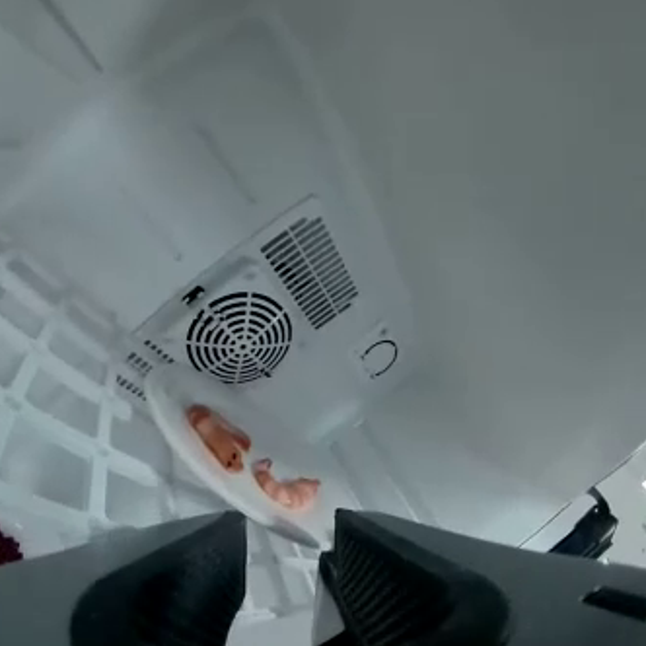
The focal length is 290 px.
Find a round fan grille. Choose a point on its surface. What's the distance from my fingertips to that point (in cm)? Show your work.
Where the fingertips would meet: at (305, 497), depth ≈ 11.0 cm
Round fan grille: at (240, 335), depth ≈ 20.8 cm
Ahead = object depth - fingertip depth = 20.8 - 11.0 = 9.8 cm
Right of the fingertips ≈ -4.0 cm
Down from the fingertips ≈ -7.3 cm
Distance = sqrt(ahead^2 + right^2 + down^2) = sqrt(9.8^2 + (-4.0)^2 + (-7.3)^2) = 12.9 cm
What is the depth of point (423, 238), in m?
0.166
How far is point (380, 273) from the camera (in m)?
0.231
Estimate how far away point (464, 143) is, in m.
0.092
